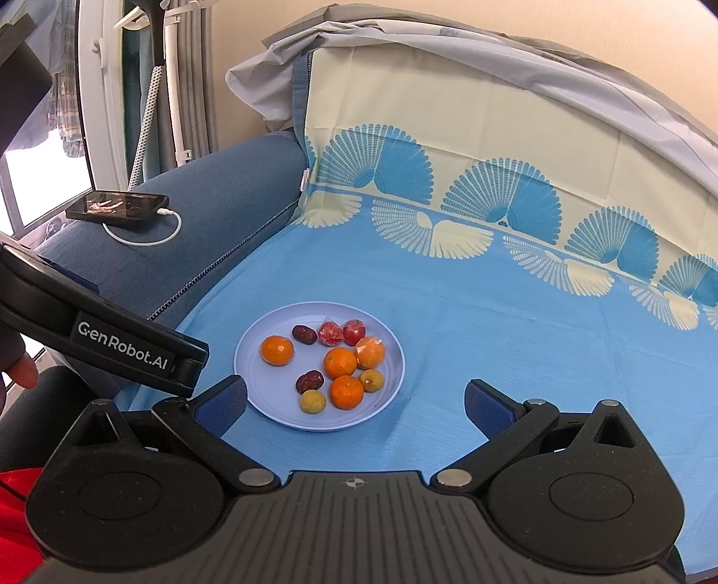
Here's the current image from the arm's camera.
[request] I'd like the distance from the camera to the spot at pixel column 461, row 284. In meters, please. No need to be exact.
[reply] 0.54 m.
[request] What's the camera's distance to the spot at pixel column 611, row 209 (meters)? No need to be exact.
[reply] Maybe 0.56 m.
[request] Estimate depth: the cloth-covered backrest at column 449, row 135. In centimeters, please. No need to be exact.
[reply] Looks like 62 cm.
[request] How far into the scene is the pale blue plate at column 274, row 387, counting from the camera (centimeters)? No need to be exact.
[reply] Around 36 cm.
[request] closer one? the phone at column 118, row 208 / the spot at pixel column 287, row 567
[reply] Should be the spot at pixel column 287, row 567.
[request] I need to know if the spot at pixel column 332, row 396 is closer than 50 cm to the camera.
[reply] yep
